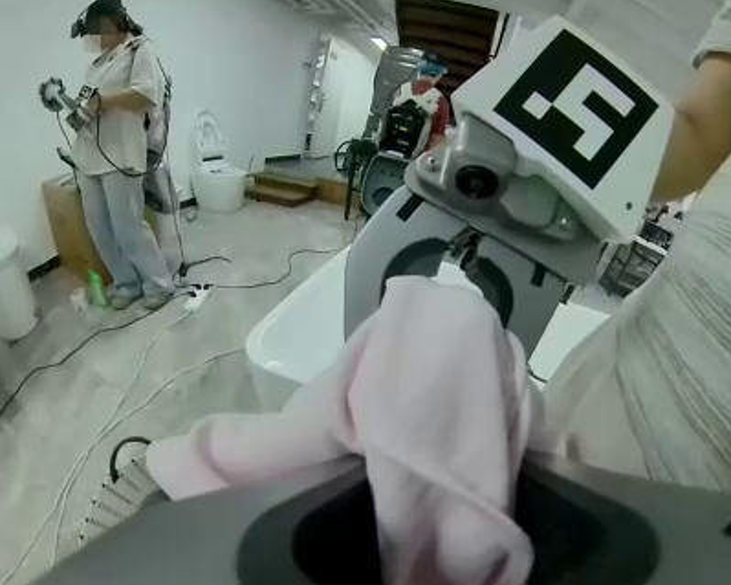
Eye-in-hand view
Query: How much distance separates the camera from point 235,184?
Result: 9.4 feet
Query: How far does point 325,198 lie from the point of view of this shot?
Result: 11.9 feet
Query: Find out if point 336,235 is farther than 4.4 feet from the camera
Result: Yes
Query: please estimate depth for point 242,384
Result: 3.9 feet
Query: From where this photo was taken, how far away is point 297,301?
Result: 2.6 feet
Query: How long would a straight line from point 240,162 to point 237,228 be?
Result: 4.8 feet
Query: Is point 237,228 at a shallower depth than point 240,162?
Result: Yes
